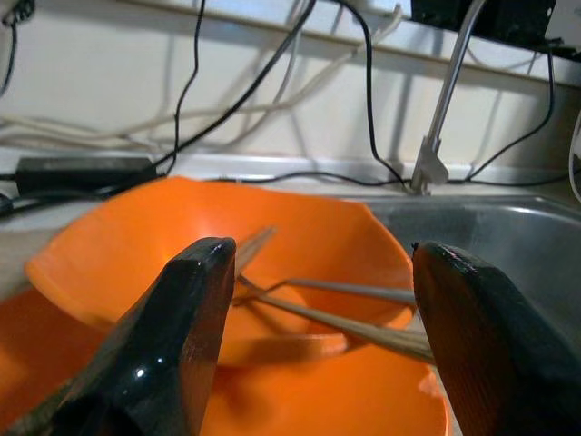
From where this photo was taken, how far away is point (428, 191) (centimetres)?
Point (428, 191) sits about 57.4 centimetres away.
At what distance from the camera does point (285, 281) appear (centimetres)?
About 26.7 centimetres from the camera.
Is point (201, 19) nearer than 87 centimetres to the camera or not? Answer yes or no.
Yes
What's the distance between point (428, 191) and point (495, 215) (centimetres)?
That's roughly 12.7 centimetres.
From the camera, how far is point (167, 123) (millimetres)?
Close to 438 millimetres.
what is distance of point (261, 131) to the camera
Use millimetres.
Roughly 505 millimetres from the viewpoint.
